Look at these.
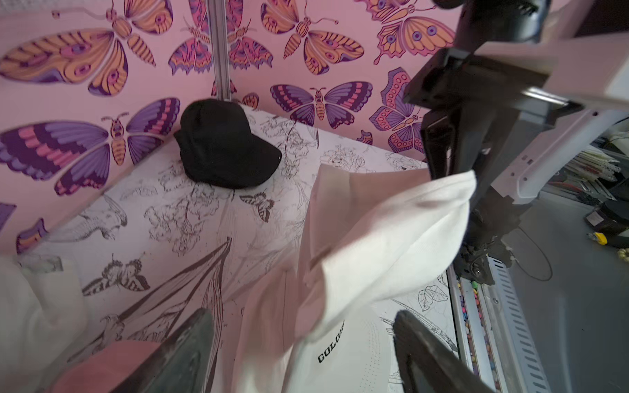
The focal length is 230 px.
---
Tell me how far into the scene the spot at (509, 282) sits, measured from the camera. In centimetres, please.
49.3 centimetres.
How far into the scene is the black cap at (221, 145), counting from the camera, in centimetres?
47.5 centimetres.
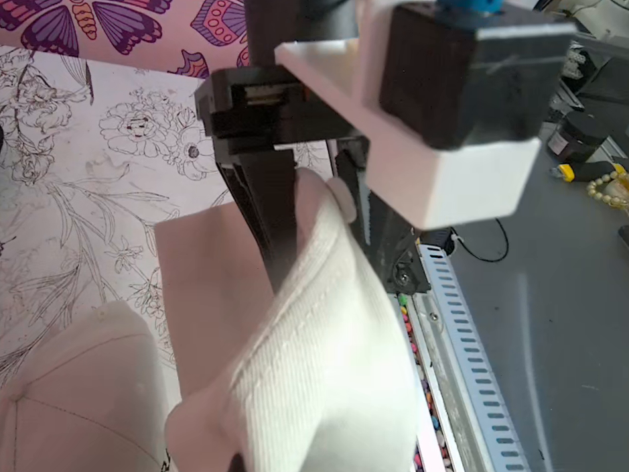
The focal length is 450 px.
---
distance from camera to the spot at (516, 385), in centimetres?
50.8 centimetres.
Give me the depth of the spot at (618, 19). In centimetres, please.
119.0 centimetres.
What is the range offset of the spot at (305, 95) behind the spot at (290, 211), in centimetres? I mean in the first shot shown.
23.8 centimetres.
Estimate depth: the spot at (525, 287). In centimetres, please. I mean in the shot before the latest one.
49.4 centimetres.
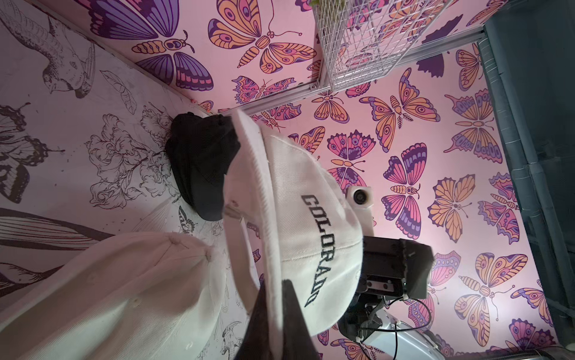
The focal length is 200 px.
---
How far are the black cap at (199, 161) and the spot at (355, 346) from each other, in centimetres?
83.9 centimetres.
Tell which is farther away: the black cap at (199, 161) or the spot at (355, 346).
The spot at (355, 346).
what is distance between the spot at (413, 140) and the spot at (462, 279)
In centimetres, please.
48.0 centimetres.
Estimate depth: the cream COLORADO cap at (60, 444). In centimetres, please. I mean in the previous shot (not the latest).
25.1 centimetres.
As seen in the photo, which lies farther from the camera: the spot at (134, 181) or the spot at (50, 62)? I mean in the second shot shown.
The spot at (50, 62).
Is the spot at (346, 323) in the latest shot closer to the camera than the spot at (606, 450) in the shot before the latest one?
Yes.
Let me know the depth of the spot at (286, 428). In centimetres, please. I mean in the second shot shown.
8.4 centimetres.
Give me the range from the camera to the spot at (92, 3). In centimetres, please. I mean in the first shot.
37.1 centimetres.
